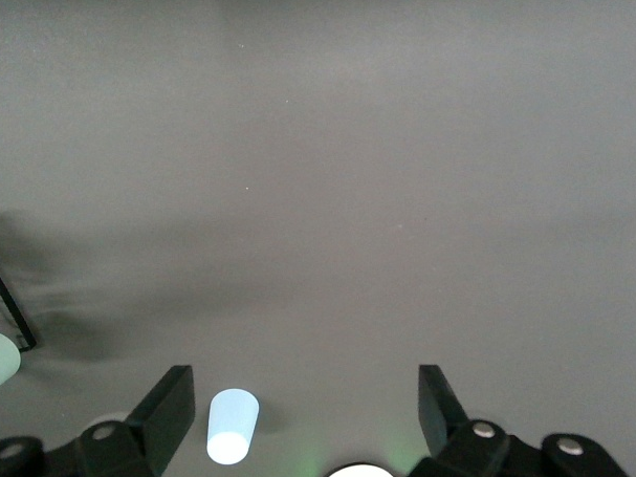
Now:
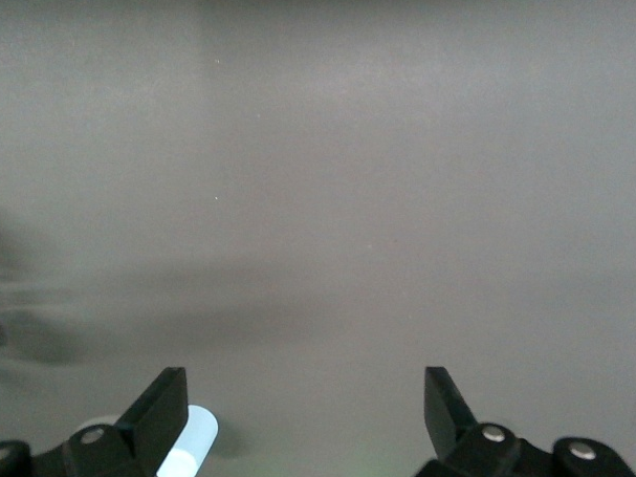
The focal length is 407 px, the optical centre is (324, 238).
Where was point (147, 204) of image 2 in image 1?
[176, 199]
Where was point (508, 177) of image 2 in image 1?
[534, 151]
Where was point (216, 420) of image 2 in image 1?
[256, 400]
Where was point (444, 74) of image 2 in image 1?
[473, 49]
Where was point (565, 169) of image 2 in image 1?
[589, 139]
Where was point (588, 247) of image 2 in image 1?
[607, 214]
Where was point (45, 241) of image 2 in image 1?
[73, 242]
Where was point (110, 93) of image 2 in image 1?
[129, 85]
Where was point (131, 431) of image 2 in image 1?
on the gripper
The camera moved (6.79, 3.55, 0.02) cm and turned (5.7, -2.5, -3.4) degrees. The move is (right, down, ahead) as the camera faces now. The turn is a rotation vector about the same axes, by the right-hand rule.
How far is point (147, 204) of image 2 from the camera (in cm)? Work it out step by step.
Same point in image 1: (176, 199)
Lens distortion: small
Corrected for the turn = (176, 199) rotated by (-5.7, 2.5, 3.4) degrees = (198, 232)
Shift in x = 198 − 147 = 51 px
Pixels from centre = 198 − 324 = -126 px
Depth = (focal length × move right − pixels from centre × move ahead) / shift = (407 × 6.79 − (-126) × 0.02) / 51 = (2763.53 − (-2.52)) / 51 = 2766.05 / 51 = 54.2 cm
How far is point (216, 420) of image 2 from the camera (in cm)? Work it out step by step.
Same point in image 1: (256, 400)
Lens distortion: small
Corrected for the turn = (256, 400) rotated by (-5.7, 2.5, 3.4) degrees = (260, 444)
Shift in x = 260 − 216 = 44 px
Pixels from centre = 260 − 324 = -64 px
Depth = (focal length × move right − pixels from centre × move ahead) / shift = (407 × 6.79 − (-64) × 0.02) / 44 = (2763.53 − (-1.28)) / 44 = 2764.81 / 44 = 62.8 cm
